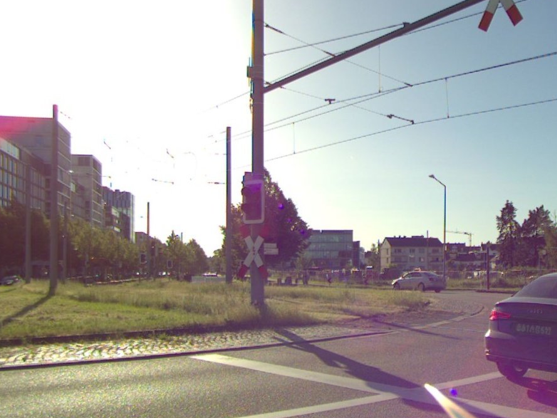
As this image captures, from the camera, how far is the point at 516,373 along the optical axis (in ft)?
25.8

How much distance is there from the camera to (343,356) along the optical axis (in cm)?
929

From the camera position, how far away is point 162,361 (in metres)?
8.89

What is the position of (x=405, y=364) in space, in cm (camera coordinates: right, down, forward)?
(180, 211, 852)

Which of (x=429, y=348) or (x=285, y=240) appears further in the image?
(x=285, y=240)

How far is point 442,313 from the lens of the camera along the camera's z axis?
54.3 feet

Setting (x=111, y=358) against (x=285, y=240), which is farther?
(x=285, y=240)

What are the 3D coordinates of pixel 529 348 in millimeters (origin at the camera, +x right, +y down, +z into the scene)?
(2736, 1448, 6449)

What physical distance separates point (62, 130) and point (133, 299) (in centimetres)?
1341

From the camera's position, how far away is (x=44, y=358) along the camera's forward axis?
9.10 meters

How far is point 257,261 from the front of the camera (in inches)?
571

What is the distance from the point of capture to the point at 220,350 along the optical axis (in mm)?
9980

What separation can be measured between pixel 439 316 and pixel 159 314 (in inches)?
276

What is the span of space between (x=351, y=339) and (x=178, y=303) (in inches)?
277

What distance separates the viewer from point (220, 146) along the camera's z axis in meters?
34.3

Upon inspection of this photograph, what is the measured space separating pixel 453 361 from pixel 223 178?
85.8 ft

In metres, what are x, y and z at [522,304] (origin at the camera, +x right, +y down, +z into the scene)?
(2.70, 1.02, 6.60)

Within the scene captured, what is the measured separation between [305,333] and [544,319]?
580cm

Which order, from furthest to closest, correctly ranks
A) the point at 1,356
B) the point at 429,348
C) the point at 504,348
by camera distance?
the point at 429,348 > the point at 1,356 > the point at 504,348

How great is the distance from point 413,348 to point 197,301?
7538 millimetres

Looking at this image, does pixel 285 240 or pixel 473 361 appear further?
pixel 285 240

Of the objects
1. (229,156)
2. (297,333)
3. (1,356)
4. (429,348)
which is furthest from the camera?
(229,156)

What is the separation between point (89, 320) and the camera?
11924mm
